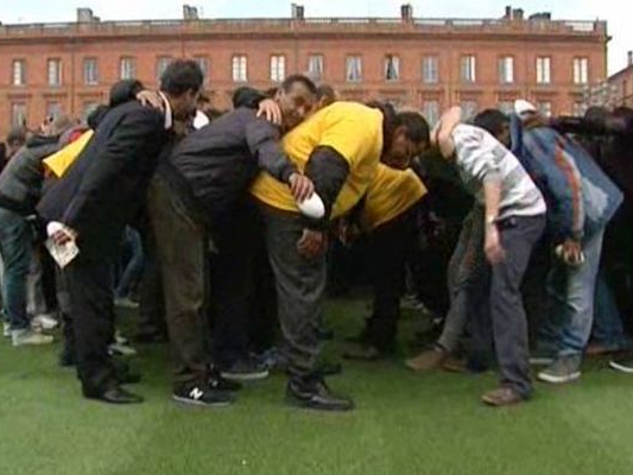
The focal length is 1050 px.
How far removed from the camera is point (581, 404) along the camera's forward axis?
225 inches

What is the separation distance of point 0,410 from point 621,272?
4.59 metres

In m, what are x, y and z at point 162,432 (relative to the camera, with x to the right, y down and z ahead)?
(-0.75, 0.95, 5.08)

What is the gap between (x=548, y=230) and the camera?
21.4 feet

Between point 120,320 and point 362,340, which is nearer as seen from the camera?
point 362,340

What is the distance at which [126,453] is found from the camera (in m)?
4.71

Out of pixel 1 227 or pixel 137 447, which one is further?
pixel 1 227

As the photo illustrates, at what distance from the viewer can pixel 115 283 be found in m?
10.7

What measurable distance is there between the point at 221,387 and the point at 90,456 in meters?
1.49

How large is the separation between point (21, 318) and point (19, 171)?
1.17 metres

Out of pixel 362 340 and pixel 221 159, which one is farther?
pixel 362 340

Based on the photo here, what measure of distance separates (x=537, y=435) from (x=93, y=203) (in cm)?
265

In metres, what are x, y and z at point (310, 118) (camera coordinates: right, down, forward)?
(-0.03, -0.67, 5.85)

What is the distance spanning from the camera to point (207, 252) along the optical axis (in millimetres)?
6097

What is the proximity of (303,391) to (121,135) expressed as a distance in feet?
5.58

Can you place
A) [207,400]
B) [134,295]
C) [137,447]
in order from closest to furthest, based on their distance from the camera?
[137,447]
[207,400]
[134,295]

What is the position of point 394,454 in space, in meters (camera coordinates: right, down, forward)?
(0.35, 0.97, 4.67)

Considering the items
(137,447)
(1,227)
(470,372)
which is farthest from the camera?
(1,227)

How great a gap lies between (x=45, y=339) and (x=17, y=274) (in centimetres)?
55

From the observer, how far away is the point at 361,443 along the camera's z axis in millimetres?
4854

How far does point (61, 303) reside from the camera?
6888mm

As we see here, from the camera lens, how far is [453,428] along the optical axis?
5165 mm

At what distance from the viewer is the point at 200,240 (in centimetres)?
590
